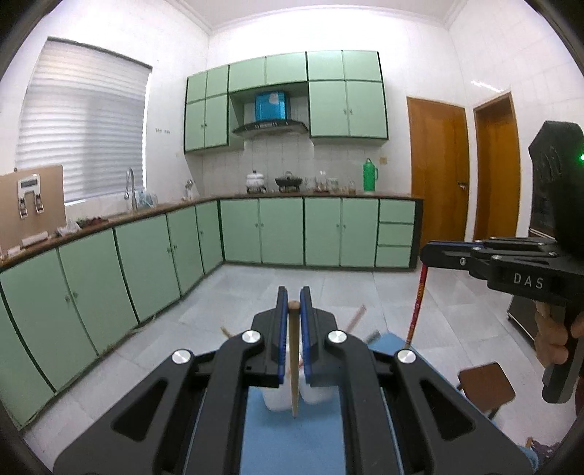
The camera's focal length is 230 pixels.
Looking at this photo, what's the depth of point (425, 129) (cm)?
219
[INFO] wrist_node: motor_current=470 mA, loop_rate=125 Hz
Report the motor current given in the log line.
The motor current is 470 mA.
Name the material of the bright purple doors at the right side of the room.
The doors at the right aren't purple; they are brown and look like wood.
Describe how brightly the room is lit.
Bright and evenly lit
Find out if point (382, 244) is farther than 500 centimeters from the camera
No.
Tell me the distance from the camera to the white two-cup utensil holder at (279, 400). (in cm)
33
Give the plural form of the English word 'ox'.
The plural of 'ox' is 'oxen'.
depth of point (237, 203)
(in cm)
233
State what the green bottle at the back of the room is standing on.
The kitchen countertop
